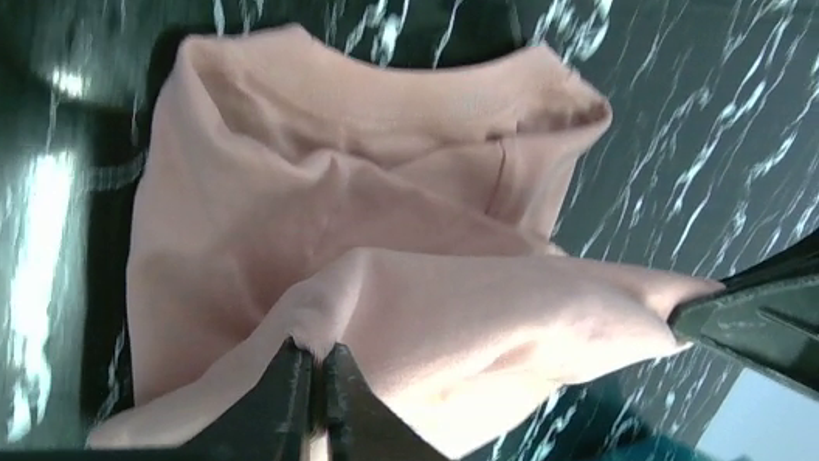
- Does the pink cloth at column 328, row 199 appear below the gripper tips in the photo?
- No.
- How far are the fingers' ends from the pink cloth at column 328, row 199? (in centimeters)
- Roughly 9 centimeters.
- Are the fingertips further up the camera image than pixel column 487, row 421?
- Yes.
